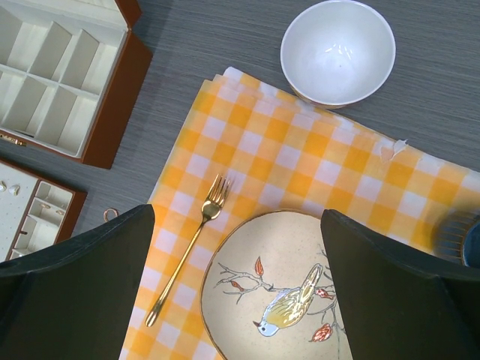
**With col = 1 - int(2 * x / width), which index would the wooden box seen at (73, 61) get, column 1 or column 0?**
Column 1

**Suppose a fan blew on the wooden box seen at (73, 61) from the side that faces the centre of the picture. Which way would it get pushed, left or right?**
Left

